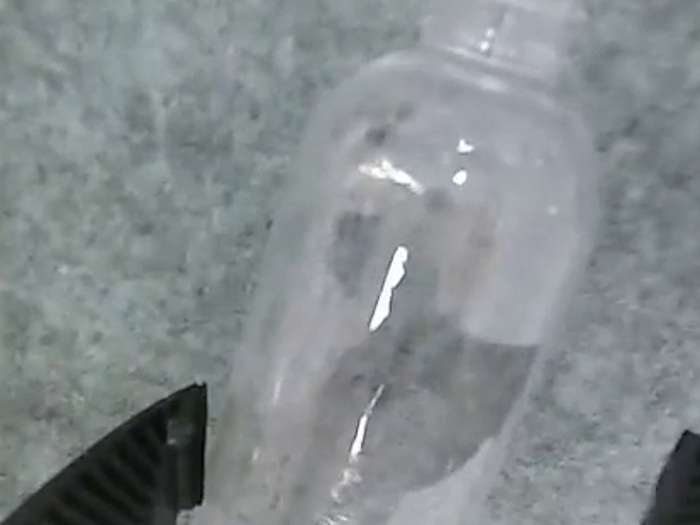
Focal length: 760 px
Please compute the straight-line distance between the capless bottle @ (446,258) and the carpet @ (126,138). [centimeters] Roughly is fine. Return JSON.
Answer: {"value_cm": 5}
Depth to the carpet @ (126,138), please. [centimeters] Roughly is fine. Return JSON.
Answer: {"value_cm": 12}
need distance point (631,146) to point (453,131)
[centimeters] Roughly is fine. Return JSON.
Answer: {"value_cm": 3}
